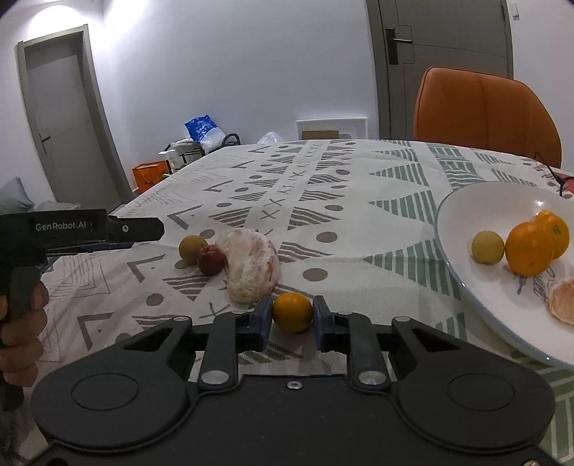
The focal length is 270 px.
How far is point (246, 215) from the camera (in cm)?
28.2
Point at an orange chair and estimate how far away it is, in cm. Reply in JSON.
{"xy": [484, 115], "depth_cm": 55.2}
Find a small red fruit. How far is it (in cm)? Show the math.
Location: (212, 260)
Edge pixels: (200, 250), (221, 271)
Size in pixels = sqrt((221 - 200)^2 + (271 - 250)^2) = 30 px
Actual size: about 2.5 cm
Distance = focal length * actual size / size in pixels = 270 * 2.5 / 30 = 22.5 cm
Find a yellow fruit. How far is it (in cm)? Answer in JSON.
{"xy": [488, 247], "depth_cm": 16.1}
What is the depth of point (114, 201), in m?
2.35
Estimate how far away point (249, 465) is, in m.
0.03
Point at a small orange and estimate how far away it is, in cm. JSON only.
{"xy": [292, 311], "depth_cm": 12.5}
